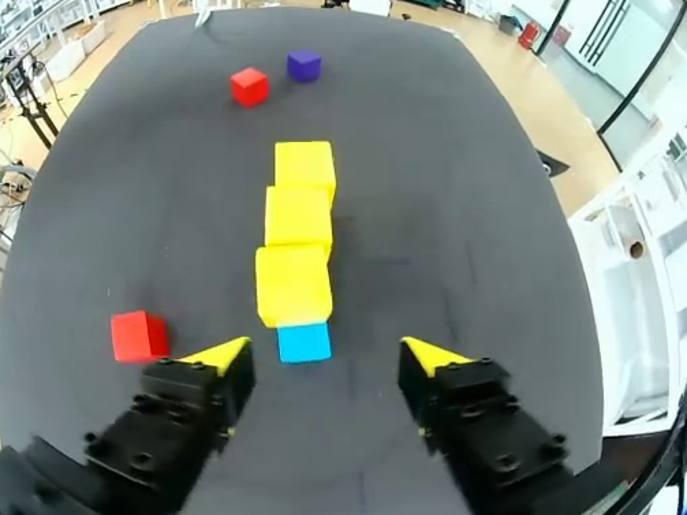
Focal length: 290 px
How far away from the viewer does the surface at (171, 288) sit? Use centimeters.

Roughly 19cm.

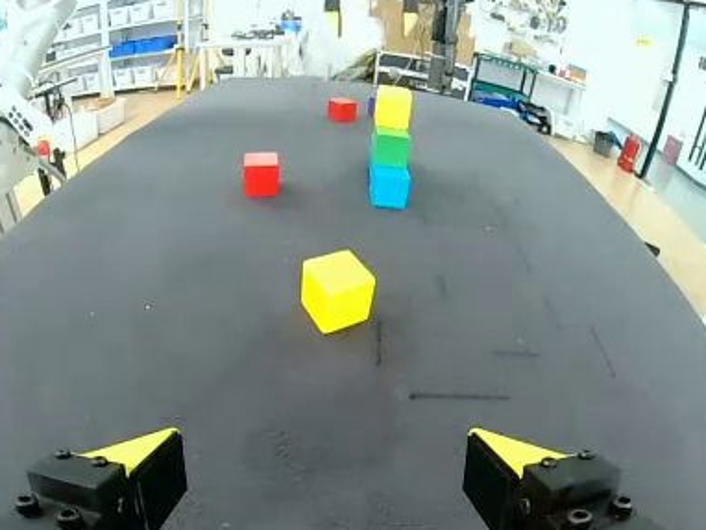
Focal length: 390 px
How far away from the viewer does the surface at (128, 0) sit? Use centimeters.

Roughly 342cm.

